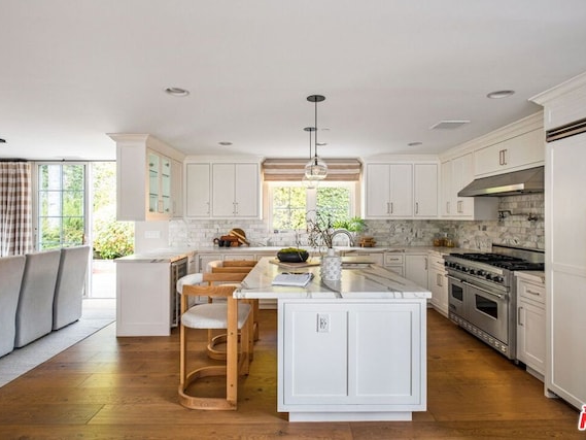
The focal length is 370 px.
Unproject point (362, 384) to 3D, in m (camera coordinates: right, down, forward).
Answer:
(0.45, 1.07, 2.39)

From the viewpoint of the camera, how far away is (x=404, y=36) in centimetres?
199

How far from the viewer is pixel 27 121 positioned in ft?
12.6

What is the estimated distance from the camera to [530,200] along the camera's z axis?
3987mm

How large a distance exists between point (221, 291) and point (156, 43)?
1618 mm

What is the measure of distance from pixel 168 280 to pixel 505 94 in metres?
3.82

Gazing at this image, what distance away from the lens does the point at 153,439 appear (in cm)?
226

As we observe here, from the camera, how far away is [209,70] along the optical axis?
2.48m

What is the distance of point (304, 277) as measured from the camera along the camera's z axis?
2.69m

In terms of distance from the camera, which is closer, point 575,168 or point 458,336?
point 575,168

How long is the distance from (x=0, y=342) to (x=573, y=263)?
489cm

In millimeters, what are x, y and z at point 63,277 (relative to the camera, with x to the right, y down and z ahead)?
(-2740, 689, 4446)

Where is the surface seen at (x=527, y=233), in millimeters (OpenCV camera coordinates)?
(2588, 148, 4022)

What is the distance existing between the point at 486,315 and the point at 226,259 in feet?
11.0

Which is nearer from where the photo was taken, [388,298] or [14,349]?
[388,298]

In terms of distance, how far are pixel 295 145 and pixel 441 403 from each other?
339cm

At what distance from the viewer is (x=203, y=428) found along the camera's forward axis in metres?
2.38

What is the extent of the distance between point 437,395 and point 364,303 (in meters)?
1.09

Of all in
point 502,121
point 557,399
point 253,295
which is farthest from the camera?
point 502,121

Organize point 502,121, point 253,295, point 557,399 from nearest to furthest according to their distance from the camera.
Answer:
point 253,295 → point 557,399 → point 502,121

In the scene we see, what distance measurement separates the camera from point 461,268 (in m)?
4.22

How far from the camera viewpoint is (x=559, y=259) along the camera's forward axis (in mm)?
2617

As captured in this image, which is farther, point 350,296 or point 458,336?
point 458,336
